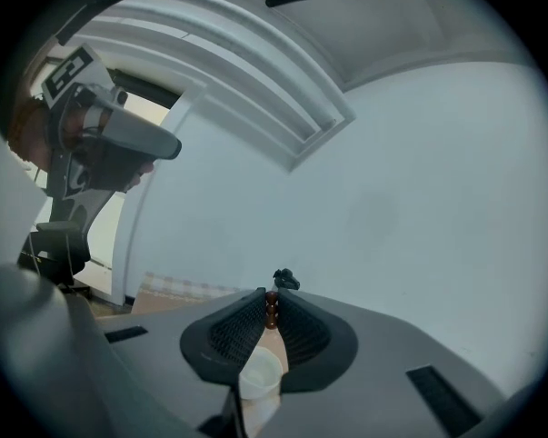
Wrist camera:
**Question:** Estimate the distance between the camera and the brown lidded cup @ 271,308. In millimetres, please.
**Answer:** about 101 mm

**Question:** What depth does the camera see the point at 285,168 at? In millimetres, please.
**Answer:** about 1160 mm

**Question:** For this image, determine the depth of the point at 224,283. In millimetres, please.
**Answer:** about 1055 mm

**Question:** Range to the point at 177,145? In millimetres, please.
**Answer:** about 105 mm

**Question:** whats closer to the camera the point at 378,139 or the point at 196,112
**Answer:** the point at 378,139

**Question:** How far off is the point at 285,168 from the brown lidded cup @ 271,308? In millimetres, please.
**Answer:** about 1183 mm

**Question:** Estimate how far the point at 240,136 lies from the point at 224,283 in the physical scene. In millimetres, please.
**Answer:** about 1189 mm

